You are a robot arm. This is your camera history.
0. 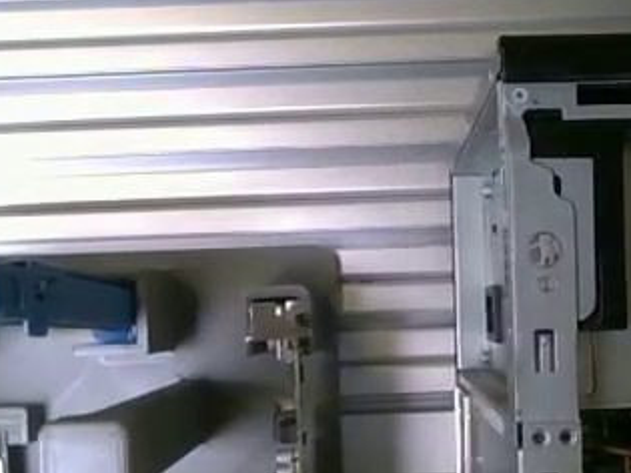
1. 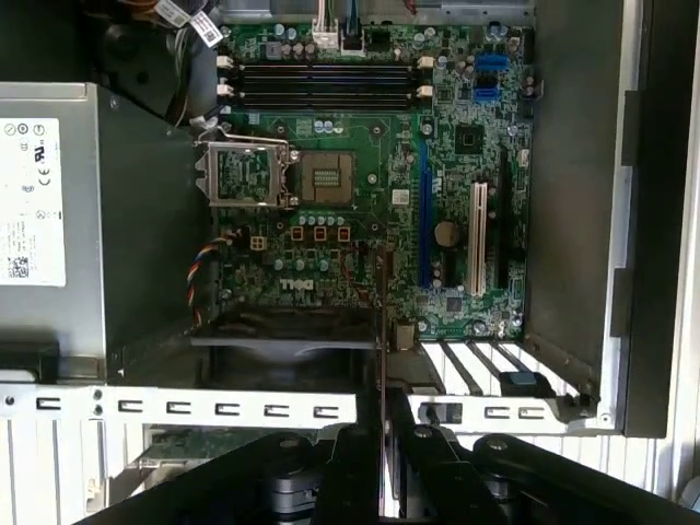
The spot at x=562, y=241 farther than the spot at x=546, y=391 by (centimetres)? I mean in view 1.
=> 8.2
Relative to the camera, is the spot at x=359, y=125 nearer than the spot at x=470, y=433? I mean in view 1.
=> no
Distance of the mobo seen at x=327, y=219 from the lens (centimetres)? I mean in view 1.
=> 34.2
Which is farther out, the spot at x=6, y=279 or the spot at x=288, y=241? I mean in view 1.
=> spot at x=288, y=241
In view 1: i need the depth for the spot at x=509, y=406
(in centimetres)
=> 19.1
